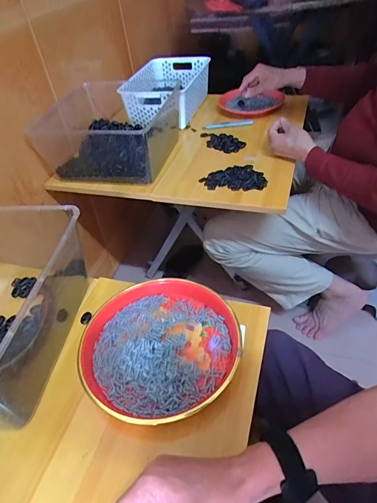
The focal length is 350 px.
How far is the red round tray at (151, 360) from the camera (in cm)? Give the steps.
Edge pixels: (78, 351), (242, 351)
Real size ≈ 23.1 cm
Size in pixels = 242 - 78 = 164 px
Depth = focal length × real size / size in pixels = 350 × 23.1 / 164 = 49.3 cm
